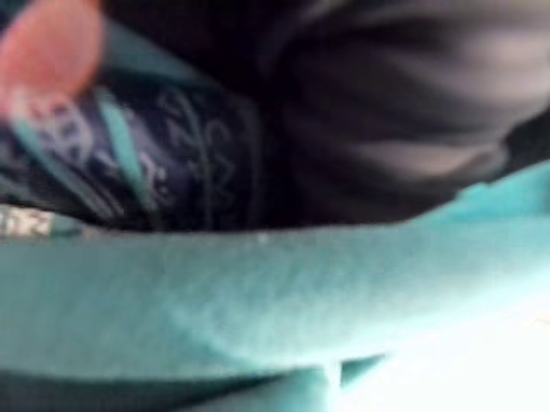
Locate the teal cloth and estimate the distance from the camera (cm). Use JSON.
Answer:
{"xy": [257, 300], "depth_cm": 5.5}

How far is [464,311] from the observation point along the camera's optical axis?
0.06m

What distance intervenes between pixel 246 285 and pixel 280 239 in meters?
0.01

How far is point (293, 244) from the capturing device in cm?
6.2

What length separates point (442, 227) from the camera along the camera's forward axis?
69mm

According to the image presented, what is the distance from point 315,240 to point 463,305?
0.04 metres

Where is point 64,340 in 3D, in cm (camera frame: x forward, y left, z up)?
(5.1, 4.3, -2.4)

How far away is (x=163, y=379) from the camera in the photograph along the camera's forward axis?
0.195ft

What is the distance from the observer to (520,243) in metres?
0.07

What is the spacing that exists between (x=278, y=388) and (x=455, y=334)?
0.05 m

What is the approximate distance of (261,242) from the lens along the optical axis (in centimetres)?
6.2

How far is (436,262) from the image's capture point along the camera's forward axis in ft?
0.20

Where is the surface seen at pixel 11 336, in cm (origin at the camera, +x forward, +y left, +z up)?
(4.8, 5.1, -2.3)

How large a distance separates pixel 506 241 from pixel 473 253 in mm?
12

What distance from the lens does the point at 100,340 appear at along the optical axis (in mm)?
52

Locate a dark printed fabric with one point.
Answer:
(180, 162)
